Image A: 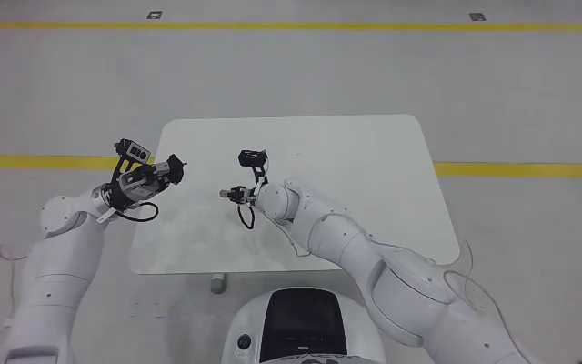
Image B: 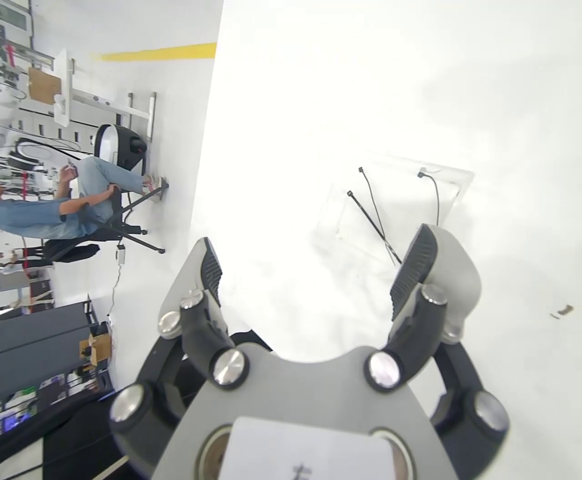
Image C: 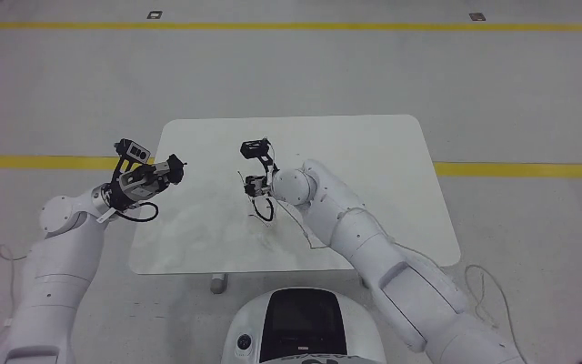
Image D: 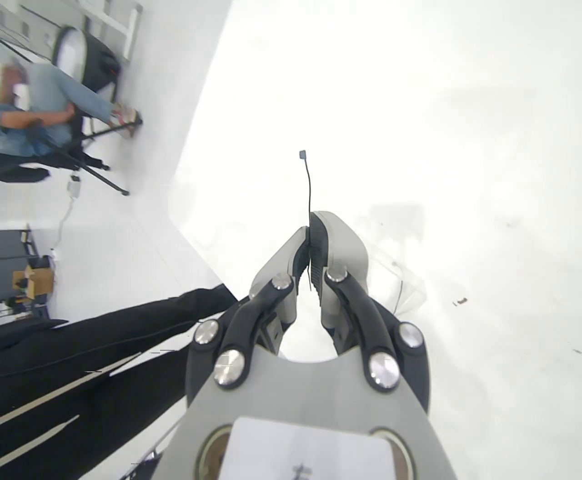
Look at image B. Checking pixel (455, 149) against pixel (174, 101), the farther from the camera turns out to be pixel (174, 101).
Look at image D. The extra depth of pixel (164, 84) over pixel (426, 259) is 4.6 feet.
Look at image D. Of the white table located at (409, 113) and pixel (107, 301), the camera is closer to the white table located at (409, 113).
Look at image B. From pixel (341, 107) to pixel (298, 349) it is 0.9 feet.
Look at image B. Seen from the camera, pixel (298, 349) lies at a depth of 0.8 feet.
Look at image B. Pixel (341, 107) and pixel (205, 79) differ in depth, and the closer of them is pixel (341, 107).
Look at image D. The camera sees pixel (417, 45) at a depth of 0.6 feet.
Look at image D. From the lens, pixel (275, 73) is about 0.9 feet away.
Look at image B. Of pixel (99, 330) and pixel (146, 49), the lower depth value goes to pixel (146, 49).
